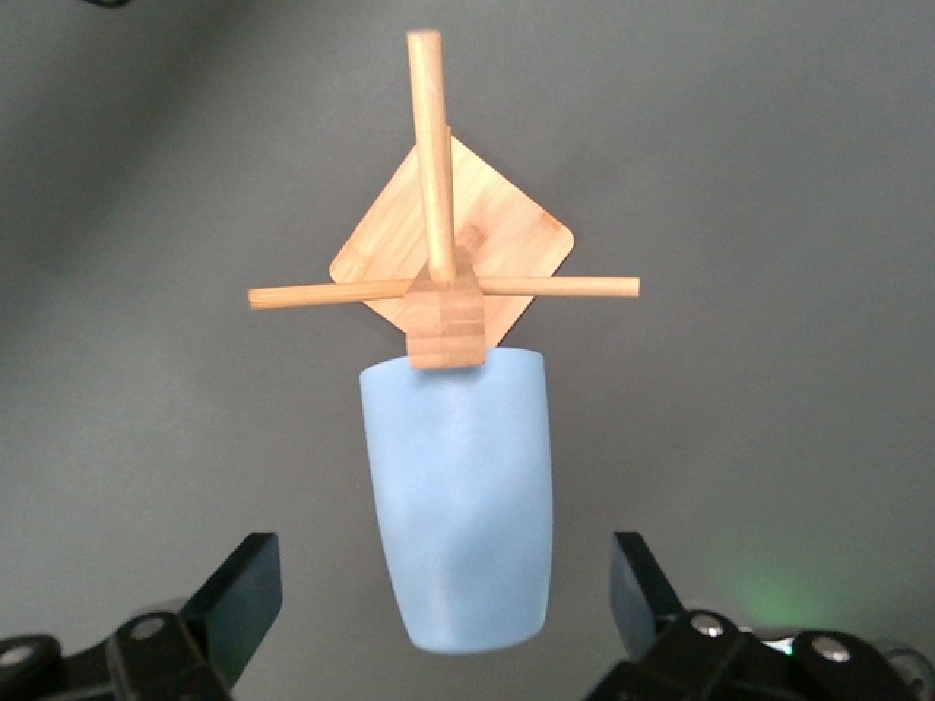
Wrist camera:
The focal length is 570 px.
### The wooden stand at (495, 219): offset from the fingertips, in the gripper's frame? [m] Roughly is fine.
0.04 m right, 0.14 m up, 0.35 m forward.

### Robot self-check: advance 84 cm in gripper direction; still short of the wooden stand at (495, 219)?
No.

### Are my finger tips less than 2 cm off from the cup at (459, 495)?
No.

